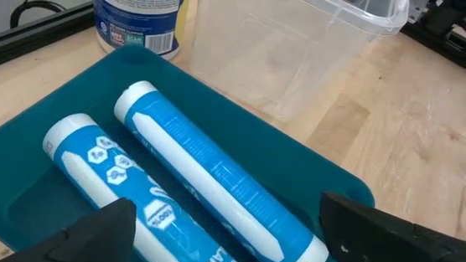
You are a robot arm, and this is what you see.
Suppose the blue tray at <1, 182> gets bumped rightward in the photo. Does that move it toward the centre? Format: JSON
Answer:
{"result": "yes"}
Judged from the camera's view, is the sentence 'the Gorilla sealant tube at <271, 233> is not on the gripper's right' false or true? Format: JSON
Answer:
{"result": "false"}
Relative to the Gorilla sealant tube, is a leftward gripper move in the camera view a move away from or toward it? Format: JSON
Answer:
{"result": "away from"}
